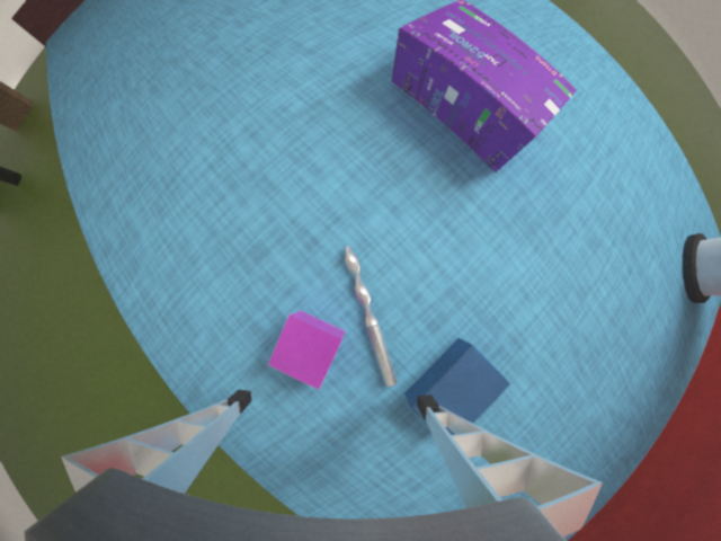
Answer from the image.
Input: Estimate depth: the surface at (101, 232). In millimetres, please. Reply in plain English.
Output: It's about 209 millimetres away.
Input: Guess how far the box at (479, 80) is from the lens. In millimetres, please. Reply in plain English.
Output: About 147 millimetres from the camera.
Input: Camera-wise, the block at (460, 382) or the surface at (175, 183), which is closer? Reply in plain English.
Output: The block at (460, 382) is nearer.
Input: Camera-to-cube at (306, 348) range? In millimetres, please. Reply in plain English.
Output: Looks like 168 millimetres.
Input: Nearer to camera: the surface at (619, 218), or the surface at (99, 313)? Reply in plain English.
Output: I'd say the surface at (619, 218).
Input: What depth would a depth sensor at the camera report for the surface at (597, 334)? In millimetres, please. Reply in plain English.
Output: Close to 200 millimetres.
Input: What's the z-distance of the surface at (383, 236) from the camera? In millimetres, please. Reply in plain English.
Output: Somewhere near 207 millimetres.
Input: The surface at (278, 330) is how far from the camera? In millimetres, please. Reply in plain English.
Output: The depth is 203 millimetres.
